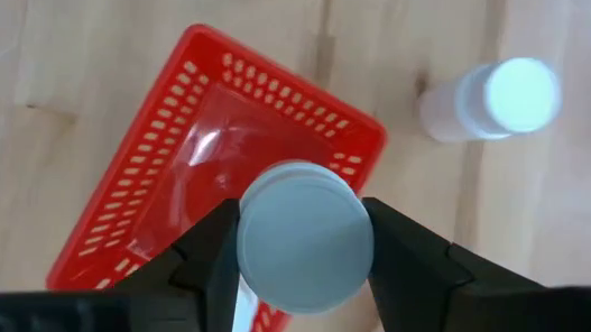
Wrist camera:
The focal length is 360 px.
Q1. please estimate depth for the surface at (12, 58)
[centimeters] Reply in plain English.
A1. The surface at (12, 58) sits 21.8 cm from the camera.

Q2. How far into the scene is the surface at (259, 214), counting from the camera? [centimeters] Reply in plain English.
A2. The range from the camera to the surface at (259, 214) is 9.0 cm.

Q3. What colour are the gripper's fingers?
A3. The gripper's fingers are black.

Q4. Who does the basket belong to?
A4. Can't tell from the photo.

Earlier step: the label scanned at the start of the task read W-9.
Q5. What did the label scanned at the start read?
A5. It read W-9.

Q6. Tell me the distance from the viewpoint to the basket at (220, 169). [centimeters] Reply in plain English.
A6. The distance between the lens and the basket at (220, 169) is 23.1 cm.

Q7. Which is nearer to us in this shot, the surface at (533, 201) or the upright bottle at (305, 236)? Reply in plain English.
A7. Of the surface at (533, 201) and the upright bottle at (305, 236), nearest the camera position is the upright bottle at (305, 236).

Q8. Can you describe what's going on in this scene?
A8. A gripper is holding a round, pale-lidded container above a red plastic basket with slotted sides. Another white container with a pale lid stands off to the side on a light wooden surface.

